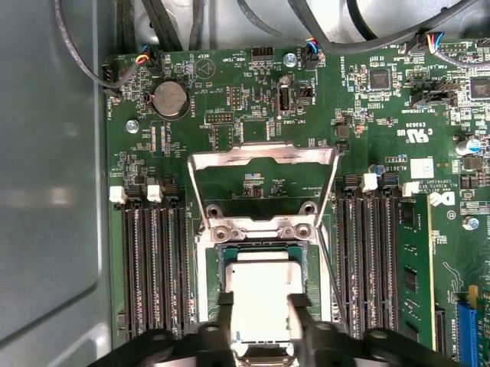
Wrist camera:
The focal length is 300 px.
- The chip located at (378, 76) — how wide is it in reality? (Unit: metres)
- My estimate is 0.011 metres.
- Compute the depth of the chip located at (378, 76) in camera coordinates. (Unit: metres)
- Around 0.175 metres.
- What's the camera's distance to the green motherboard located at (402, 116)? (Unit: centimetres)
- I'd say 17.5 centimetres.
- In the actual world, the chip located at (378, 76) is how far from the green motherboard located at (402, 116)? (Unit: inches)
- Approximately 1.1 inches.
